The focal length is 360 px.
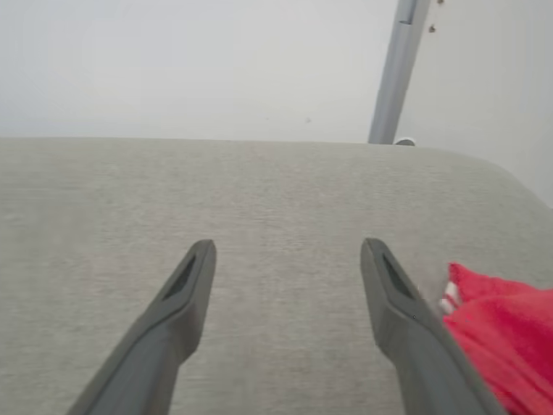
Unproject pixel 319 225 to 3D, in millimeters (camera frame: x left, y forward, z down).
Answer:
(-33, 279, 13)

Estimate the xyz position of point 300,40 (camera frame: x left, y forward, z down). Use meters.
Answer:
(-0.033, 0.477, -0.229)

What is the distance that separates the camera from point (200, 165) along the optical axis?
338mm

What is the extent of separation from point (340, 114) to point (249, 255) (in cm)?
37.1

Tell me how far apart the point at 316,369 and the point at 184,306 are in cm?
13.0

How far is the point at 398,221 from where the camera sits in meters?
0.29

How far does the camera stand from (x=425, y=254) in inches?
10.30

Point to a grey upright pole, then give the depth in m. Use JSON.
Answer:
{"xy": [407, 36], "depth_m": 0.486}

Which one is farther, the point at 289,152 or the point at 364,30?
the point at 364,30

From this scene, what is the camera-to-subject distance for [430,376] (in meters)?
0.07

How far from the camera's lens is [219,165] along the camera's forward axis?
34.0 cm

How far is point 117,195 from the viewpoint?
0.29 m

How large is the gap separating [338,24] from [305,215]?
12.50 inches

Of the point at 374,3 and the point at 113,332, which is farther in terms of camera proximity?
the point at 374,3

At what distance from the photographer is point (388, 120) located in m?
0.56

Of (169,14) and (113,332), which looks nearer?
(113,332)

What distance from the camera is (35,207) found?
277 mm

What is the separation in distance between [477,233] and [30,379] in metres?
0.31
